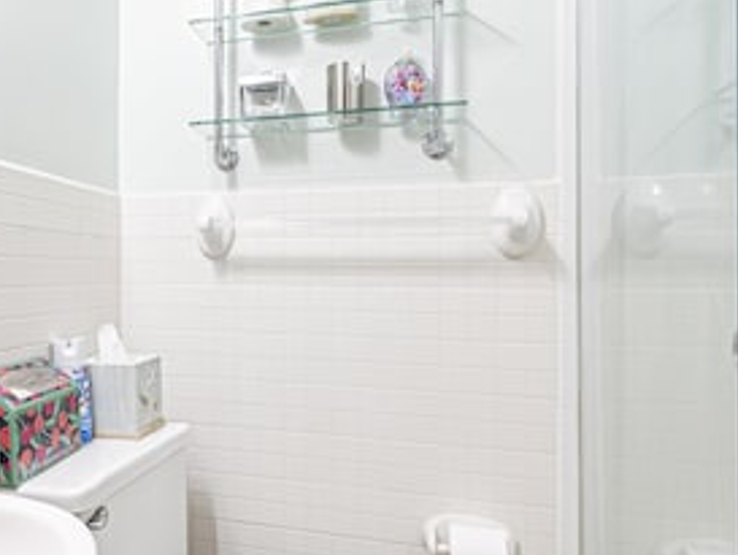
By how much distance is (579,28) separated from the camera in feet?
4.99

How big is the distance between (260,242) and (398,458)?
21.9 inches

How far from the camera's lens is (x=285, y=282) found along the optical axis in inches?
61.1

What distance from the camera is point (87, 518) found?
97cm

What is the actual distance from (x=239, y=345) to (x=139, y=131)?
57 cm

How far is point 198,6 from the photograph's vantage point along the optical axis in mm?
1567

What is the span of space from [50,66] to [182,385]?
78 centimetres

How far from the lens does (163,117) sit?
1.58 metres

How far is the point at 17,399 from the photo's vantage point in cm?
98

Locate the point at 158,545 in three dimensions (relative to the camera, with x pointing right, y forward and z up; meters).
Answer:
(-0.40, 1.22, -0.50)

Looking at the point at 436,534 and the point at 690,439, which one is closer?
the point at 690,439

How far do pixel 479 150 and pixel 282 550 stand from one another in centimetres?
97

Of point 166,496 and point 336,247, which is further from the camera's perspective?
point 336,247

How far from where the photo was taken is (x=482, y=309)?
5.02 ft

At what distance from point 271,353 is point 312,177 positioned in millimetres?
408

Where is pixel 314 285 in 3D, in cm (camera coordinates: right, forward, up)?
(-14, 155, -2)

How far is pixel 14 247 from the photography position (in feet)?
3.64

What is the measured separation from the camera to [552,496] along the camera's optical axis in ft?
5.00

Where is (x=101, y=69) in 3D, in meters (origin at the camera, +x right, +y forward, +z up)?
(-0.63, 1.49, 0.49)

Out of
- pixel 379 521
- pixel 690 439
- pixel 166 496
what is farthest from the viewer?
pixel 379 521

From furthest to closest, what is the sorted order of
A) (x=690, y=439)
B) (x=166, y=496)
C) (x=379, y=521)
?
(x=379, y=521), (x=166, y=496), (x=690, y=439)

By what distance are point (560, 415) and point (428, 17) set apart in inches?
33.8

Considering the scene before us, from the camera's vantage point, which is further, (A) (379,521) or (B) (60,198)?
(A) (379,521)
